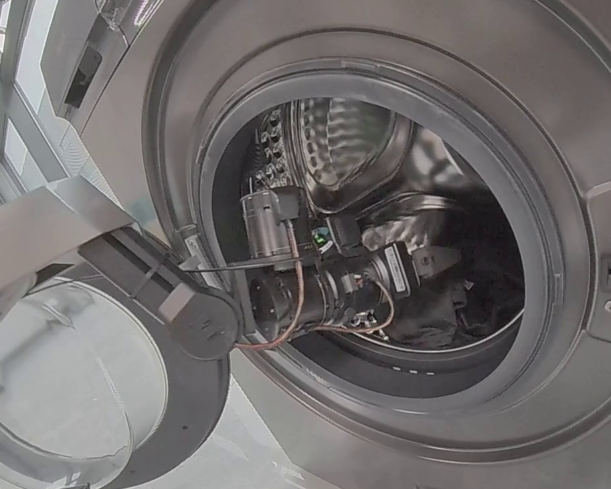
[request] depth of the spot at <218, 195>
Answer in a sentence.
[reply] The camera is 32.9 centimetres from the spot at <218, 195>.
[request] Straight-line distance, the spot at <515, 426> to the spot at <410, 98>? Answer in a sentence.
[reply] I'd say 26.9 centimetres.
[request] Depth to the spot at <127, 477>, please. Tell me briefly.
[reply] 37.4 centimetres.
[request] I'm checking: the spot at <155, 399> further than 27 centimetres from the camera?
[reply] Yes.
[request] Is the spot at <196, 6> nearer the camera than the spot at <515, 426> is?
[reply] Yes.
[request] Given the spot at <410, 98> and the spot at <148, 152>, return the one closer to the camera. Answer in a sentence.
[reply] The nearer one is the spot at <410, 98>.
